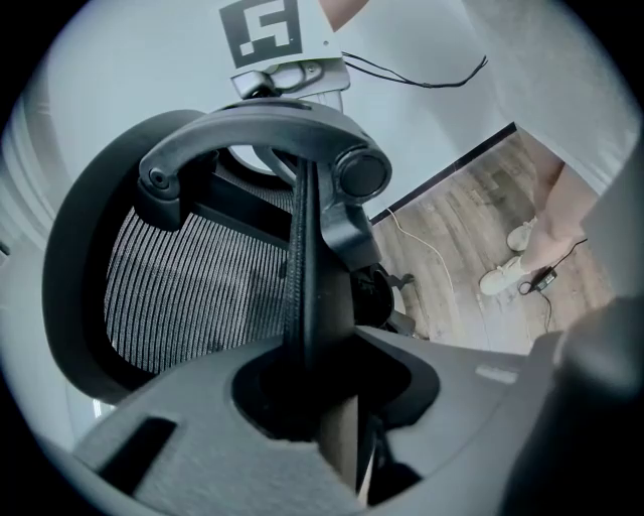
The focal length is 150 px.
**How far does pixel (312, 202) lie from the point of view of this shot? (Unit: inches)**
3.8in

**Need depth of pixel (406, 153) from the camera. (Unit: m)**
0.677m

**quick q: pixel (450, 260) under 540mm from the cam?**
No

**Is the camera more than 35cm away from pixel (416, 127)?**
Yes

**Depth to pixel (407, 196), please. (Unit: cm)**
91.0cm

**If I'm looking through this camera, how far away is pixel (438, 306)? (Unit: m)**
0.676m

